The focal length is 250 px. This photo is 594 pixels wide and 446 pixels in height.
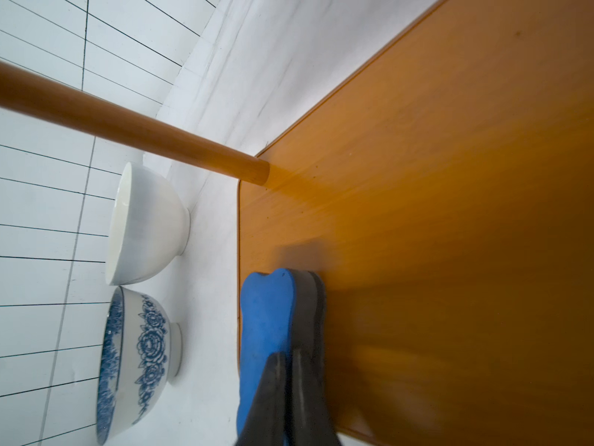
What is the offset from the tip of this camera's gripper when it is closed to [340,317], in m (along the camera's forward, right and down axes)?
(0.011, 0.021, -0.014)

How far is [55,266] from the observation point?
0.496 meters

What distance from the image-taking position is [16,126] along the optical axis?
0.480 metres

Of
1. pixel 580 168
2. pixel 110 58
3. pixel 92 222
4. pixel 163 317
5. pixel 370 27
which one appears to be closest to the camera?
pixel 580 168

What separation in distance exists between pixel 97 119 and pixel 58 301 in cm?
59.2

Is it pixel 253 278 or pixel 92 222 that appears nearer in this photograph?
pixel 253 278

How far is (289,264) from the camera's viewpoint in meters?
0.137

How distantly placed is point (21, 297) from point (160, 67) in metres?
0.483

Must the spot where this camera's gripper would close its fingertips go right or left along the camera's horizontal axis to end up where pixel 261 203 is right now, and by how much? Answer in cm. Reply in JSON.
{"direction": "left", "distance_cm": 2.2}

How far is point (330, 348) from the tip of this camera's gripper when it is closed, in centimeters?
2.1

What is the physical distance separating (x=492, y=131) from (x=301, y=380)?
92 millimetres

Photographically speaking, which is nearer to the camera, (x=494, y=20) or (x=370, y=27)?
(x=494, y=20)

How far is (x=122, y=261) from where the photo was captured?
22.0cm

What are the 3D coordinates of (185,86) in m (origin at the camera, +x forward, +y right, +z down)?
(0.399, -0.182, -0.207)

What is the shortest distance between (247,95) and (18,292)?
1.914ft

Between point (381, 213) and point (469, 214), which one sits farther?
point (381, 213)

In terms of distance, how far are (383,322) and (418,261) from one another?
25 mm

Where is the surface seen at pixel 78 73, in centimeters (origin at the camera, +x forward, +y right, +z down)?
(46.5, -42.0, -26.8)

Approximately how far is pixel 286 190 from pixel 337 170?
0.038 metres

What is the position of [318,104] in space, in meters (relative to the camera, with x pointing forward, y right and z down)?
(0.139, 0.012, -0.061)

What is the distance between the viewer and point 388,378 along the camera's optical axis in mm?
90

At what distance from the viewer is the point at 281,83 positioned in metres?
0.182

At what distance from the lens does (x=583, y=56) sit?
0.066 m

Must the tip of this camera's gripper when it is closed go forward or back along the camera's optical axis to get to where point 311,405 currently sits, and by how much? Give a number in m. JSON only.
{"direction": "back", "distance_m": 0.027}

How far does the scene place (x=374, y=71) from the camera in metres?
0.115

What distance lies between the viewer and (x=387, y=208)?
99 mm

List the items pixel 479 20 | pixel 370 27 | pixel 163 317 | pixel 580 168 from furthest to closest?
pixel 163 317 → pixel 370 27 → pixel 479 20 → pixel 580 168
